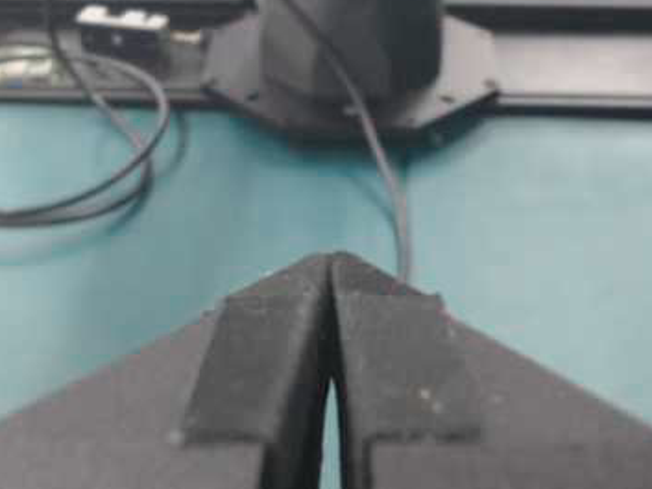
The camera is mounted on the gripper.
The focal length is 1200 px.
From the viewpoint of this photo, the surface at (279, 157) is 56.8 cm away.
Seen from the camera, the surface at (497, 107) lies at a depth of 58.7 cm.
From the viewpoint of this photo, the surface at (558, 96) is 59.2 cm away.
